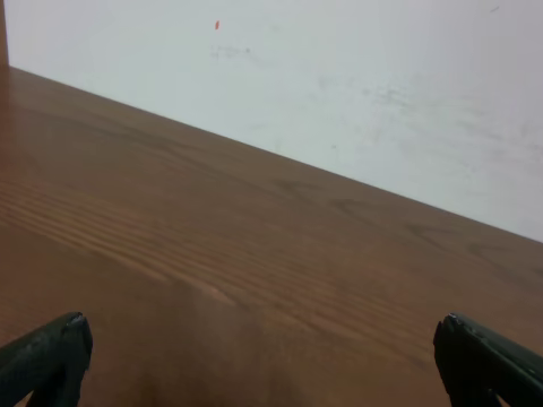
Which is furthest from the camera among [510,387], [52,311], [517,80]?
[517,80]

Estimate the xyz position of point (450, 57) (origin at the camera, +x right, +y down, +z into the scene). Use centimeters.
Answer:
(25.1, -20.5, 51.4)

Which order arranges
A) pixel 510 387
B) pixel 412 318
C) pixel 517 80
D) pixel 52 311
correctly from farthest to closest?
pixel 517 80 > pixel 412 318 > pixel 52 311 > pixel 510 387

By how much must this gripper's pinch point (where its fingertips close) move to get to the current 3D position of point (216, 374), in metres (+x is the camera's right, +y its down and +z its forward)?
(-0.038, 0.090, 0.169)

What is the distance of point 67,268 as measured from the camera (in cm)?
30.5

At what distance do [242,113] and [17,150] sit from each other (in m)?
0.32

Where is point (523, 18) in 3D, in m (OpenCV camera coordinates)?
(0.330, -0.243, 0.482)

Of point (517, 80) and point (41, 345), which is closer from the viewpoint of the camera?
point (41, 345)

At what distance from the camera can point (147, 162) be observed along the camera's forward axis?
0.49m

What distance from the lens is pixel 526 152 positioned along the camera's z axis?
21.92 inches

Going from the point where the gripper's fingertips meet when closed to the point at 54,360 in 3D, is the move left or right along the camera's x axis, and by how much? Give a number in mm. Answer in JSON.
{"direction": "left", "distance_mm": 44}

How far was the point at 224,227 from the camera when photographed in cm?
41.4

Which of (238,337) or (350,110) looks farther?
(350,110)

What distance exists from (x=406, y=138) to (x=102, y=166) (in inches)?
17.41

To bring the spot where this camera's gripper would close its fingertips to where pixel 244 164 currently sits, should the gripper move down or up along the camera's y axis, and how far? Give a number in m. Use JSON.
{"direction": "up", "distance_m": 0.093}

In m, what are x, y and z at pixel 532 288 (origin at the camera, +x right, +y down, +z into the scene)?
(0.342, 0.112, 0.482)

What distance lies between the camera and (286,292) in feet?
1.16

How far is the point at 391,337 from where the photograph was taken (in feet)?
1.12

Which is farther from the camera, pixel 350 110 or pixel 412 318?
pixel 350 110

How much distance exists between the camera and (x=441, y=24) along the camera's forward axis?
498mm

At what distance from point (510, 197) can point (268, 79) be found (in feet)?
1.42

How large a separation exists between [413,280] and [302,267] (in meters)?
0.14

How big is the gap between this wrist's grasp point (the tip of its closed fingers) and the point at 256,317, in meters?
0.23

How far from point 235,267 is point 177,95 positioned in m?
0.36

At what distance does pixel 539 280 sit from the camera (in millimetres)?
504

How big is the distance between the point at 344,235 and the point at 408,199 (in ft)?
0.67

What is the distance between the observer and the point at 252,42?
0.55 meters
